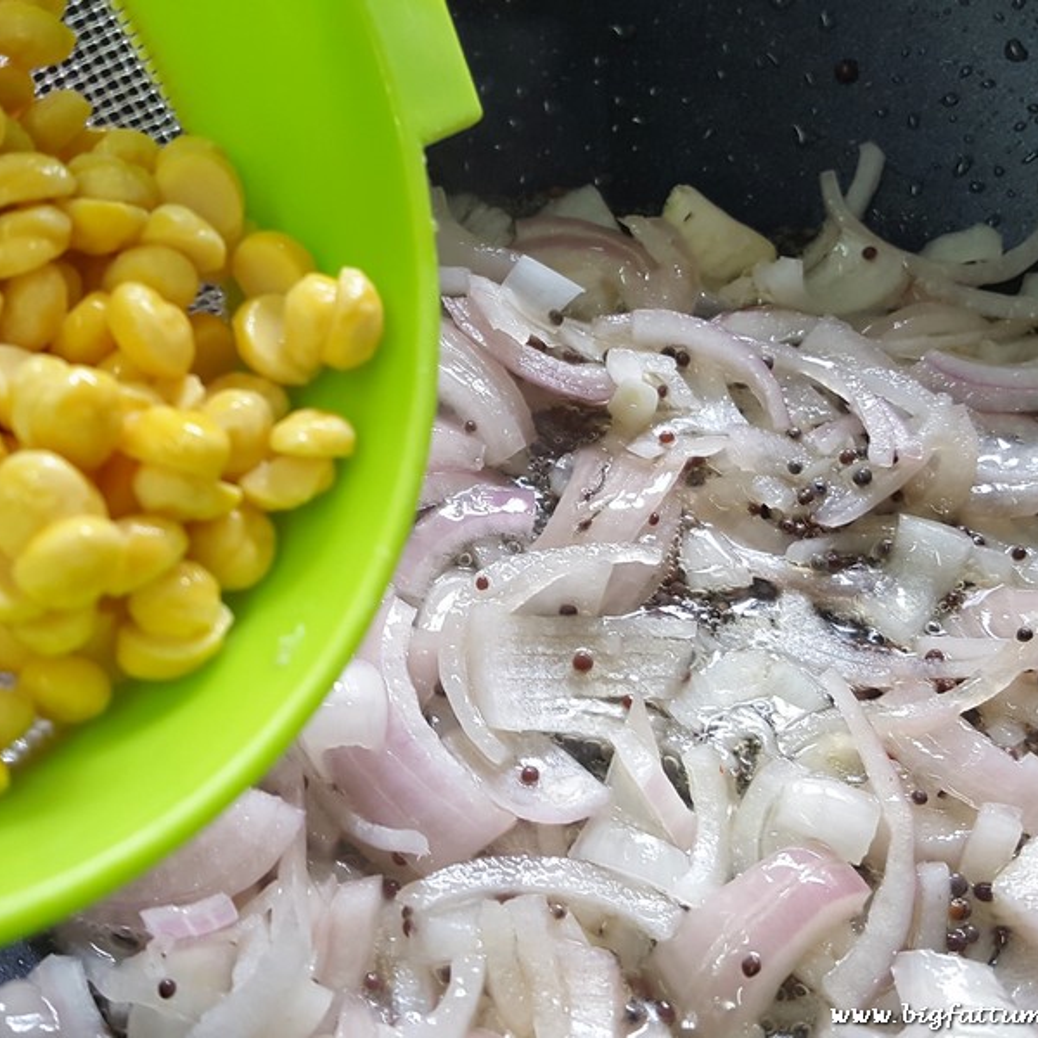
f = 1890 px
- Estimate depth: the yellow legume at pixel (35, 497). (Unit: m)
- 0.185 m.
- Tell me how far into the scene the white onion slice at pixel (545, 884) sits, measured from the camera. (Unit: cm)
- 24.4 cm.
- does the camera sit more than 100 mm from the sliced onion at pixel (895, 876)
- Yes.
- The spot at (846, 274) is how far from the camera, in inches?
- 12.0 in.
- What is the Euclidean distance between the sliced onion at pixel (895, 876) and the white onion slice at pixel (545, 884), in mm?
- 45 mm.
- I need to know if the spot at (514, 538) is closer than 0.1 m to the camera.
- No.
